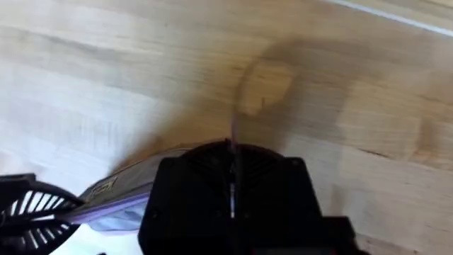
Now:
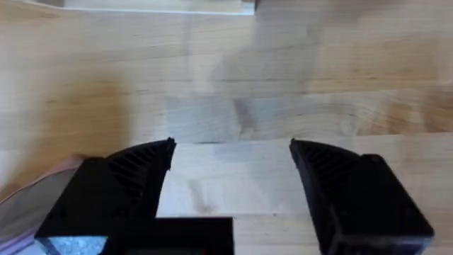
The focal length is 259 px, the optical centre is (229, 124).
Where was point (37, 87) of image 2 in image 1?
[228, 50]
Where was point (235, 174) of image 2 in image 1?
[389, 193]
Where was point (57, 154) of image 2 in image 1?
[214, 117]
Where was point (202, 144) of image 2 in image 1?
[368, 152]
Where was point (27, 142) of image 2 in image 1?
[192, 97]
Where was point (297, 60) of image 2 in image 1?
out of view
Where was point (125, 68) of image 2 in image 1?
[324, 57]
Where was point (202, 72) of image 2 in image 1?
[402, 83]
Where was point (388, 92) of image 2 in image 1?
out of view
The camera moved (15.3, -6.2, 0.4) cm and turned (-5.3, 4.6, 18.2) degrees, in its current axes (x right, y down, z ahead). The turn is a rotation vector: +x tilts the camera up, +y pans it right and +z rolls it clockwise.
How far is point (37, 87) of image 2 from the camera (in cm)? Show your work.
In image 1: (228, 50)
Lens distortion: small
With the camera's turn undone = (228, 50) rotated by (5.3, -4.6, -18.2) degrees = (179, 31)
Disparity in x = 179 - 37 = 142 px
Pixels from centre = 179 - 229 = -50 px
Depth = (focal length · move right - pixels from centre · move ahead) / disparity = (259 · 15.3 - (-50) · 0.4) / 142 = (3962.7 - (-20)) / 142 = 3982.7 / 142 = 28.0 cm
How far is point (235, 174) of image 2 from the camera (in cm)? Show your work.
In image 1: (389, 193)
Lens distortion: small
With the camera's turn undone = (389, 193) rotated by (5.3, -4.6, -18.2) degrees = (369, 119)
Disparity in x = 369 - 235 = 134 px
Pixels from centre = 369 - 229 = 140 px
Depth = (focal length · move right - pixels from centre · move ahead) / disparity = (259 · 15.3 - 140 · 0.4) / 134 = (3962.7 - 56) / 134 = 3906.7 / 134 = 29.2 cm
